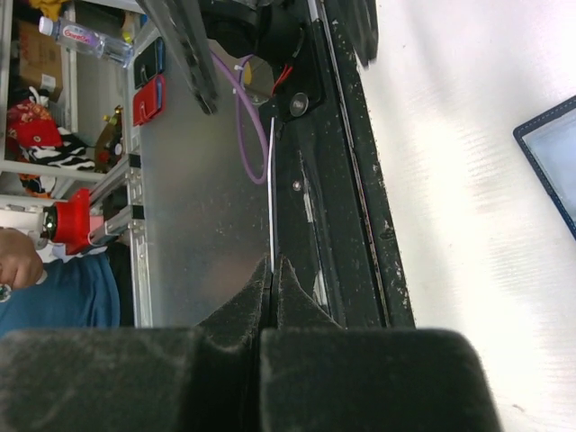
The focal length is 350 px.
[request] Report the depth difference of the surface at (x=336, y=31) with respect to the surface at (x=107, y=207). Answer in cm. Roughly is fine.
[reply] -46 cm
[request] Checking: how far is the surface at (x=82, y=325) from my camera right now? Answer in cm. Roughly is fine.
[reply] 89 cm
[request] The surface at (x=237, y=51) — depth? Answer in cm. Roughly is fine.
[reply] 41 cm
